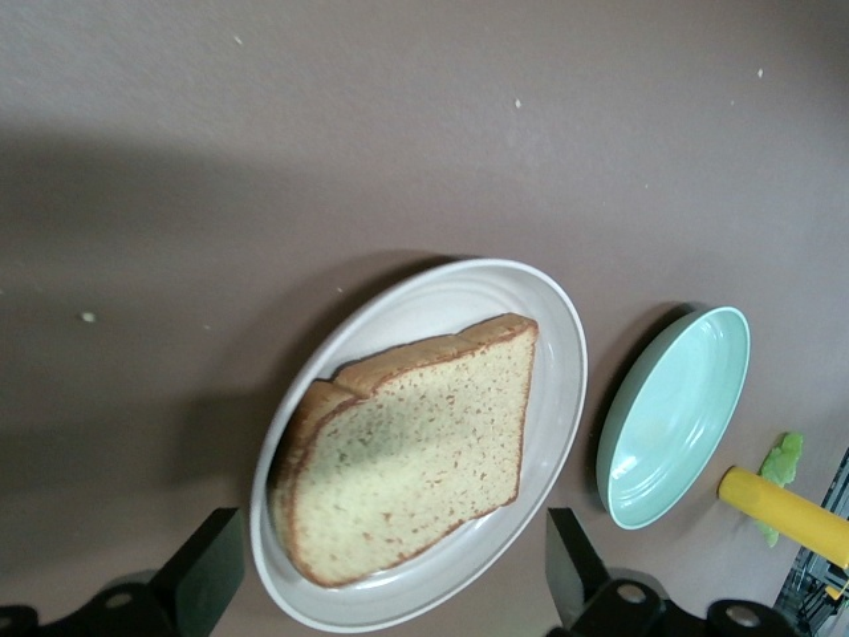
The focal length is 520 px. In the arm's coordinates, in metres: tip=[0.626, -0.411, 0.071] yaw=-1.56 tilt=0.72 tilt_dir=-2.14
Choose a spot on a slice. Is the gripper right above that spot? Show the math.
Slice: pixel (399, 451)
Where the gripper would land: (325, 439)
Offset right in the picture ≈ 0.035 m
Offset up in the picture ≈ -0.024 m
Picture right, in the arm's axes = (cos(yaw), sin(yaw)) = (cos(-1.56), sin(-1.56)) = (0.011, -1.000)
Picture up, in the arm's axes = (-sin(yaw), cos(yaw)) = (1.000, 0.011)
Move = offset right × picture right + offset up × picture up = 0.035 × (0.011, -1.000) + (-0.024) × (1.000, 0.011) = (-0.024, -0.035) m
Goal = tip + move = (0.626, -0.411) + (-0.024, -0.035) = (0.602, -0.446) m
Distance to move = √((-0.024)² + (-0.035)²) = 0.042 m
Lined up (within 0.02 m)? 0.042 ≥ 0.02, so no
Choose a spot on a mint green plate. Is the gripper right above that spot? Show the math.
Mint green plate: pixel (677, 398)
Where the gripper would land: (325, 439)
Offset right in the picture ≈ 0.329 m
Offset up in the picture ≈ -0.130 m (as if seen from straight overhead; perspective puts the point's pixel above the landing spot)
Picture right, in the arm's axes = (cos(yaw), sin(yaw)) = (cos(-1.56), sin(-1.56)) = (0.011, -1.000)
Picture up, in the arm's axes = (-sin(yaw), cos(yaw)) = (1.000, 0.011)
Move = offset right × picture right + offset up × picture up = 0.329 × (0.011, -1.000) + (-0.130) × (1.000, 0.011) = (-0.126, -0.330) m
Goal = tip + move = (0.626, -0.411) + (-0.126, -0.330) = (0.500, -0.741) m
Distance to move = √((-0.126)² + (-0.330)²) = 0.353 m
Lined up (within 0.02 m)? 0.353 ≥ 0.02, so no
